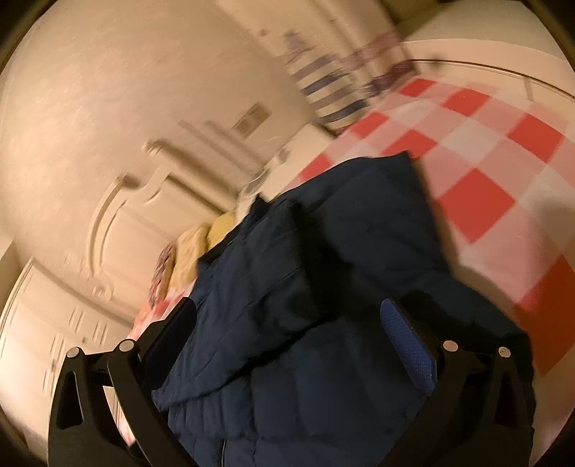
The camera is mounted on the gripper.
Prompt: Distance of point (396, 136) from camera < 400 millimetres? Write 1 for yes and 0 for no.
Response: 1

Prompt: which one is more distant point (275, 116) or point (167, 204)
Response: Point (167, 204)

Prompt: Give me the range from the camera to point (152, 260).
Response: 1262 millimetres

Prompt: Depth to point (346, 175), please.
Response: 225 millimetres

